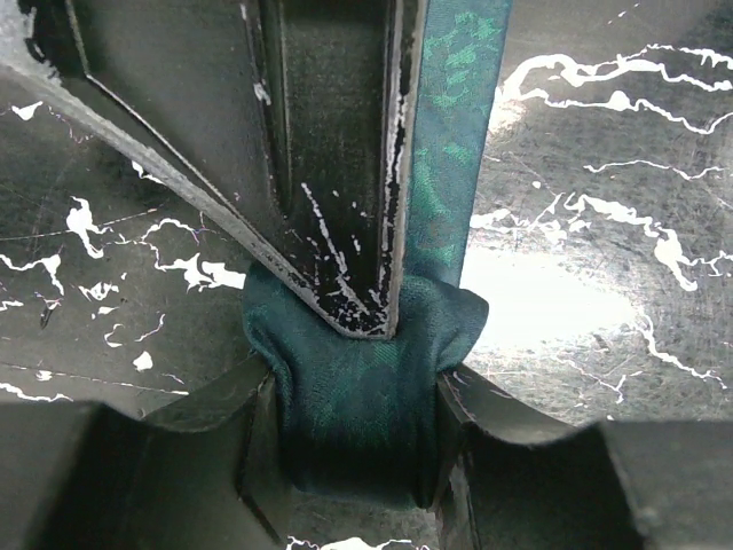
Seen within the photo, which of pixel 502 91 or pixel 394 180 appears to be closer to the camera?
pixel 394 180

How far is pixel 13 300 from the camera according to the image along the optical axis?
0.158 meters

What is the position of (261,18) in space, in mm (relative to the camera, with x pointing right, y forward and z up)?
(-16, 64, 38)

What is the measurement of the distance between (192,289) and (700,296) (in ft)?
0.585

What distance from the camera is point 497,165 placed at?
6.26 inches

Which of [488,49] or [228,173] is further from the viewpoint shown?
[488,49]

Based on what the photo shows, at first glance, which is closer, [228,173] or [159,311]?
[228,173]

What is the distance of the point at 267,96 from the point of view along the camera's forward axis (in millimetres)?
71

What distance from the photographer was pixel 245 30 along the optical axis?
6.6cm

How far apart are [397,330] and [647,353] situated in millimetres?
104

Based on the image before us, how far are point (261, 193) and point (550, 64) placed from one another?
0.133m

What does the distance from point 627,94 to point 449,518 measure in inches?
6.16

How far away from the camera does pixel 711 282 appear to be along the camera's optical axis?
0.509ft

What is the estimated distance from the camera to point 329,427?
10.1 cm

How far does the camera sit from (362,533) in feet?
0.496

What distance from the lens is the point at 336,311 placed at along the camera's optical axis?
9.6 cm

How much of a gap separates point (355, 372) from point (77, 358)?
0.377ft

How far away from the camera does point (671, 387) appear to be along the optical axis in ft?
0.501

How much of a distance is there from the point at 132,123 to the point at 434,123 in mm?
104

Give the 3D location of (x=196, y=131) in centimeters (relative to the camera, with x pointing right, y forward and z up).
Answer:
(-2.9, 7.6, 2.5)

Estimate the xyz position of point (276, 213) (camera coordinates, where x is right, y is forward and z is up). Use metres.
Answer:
(-0.017, 0.083, 0.012)
